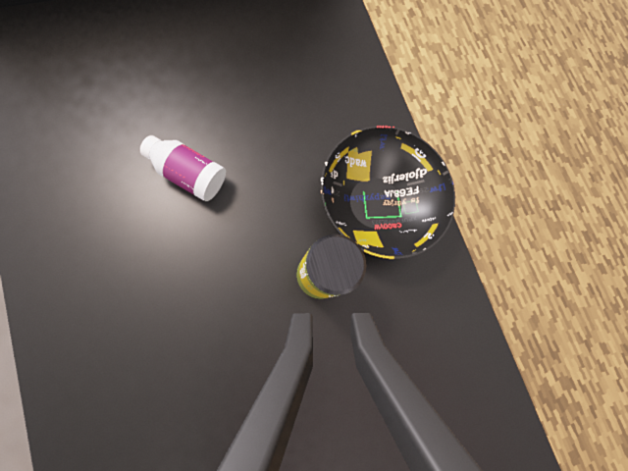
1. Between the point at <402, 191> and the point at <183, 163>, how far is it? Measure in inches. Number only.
12.4
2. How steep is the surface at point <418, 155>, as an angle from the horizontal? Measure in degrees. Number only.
56
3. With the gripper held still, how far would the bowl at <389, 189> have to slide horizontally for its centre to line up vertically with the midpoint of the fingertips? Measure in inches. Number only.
8.3
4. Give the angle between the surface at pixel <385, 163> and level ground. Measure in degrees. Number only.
38
